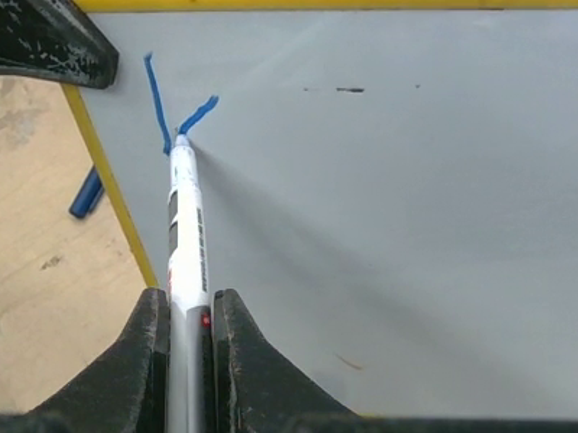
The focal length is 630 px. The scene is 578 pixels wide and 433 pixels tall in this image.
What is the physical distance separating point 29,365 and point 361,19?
30.6 cm

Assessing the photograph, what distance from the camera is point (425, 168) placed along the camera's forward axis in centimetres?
17.9

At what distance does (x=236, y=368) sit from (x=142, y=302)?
43mm

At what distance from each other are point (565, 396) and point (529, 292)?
5.8 centimetres

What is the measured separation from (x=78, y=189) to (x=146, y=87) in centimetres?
25.4

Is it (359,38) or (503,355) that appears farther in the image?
(503,355)

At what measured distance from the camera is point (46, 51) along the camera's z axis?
0.573 feet

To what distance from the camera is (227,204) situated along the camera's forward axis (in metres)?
0.213

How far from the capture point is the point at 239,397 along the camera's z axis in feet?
0.282

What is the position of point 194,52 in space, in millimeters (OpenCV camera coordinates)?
(-27, -45, 174)

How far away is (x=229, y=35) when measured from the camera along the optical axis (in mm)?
167

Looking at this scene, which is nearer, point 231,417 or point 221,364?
point 231,417

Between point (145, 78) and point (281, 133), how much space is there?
0.144 feet

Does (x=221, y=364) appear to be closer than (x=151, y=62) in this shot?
Yes

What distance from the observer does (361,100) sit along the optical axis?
169 millimetres

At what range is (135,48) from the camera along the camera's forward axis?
179 mm

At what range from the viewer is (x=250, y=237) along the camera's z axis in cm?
22.2

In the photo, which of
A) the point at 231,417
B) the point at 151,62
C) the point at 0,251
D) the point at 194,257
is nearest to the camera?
the point at 231,417

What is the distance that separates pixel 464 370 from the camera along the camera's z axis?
0.242 metres

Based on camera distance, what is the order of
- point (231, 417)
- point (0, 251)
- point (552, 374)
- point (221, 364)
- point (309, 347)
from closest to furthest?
point (231, 417) → point (221, 364) → point (552, 374) → point (309, 347) → point (0, 251)

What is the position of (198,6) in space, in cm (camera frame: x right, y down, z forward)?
(-2.4, -5.5, 16.4)

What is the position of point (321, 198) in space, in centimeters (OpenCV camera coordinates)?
(0.9, -0.5, 19.8)
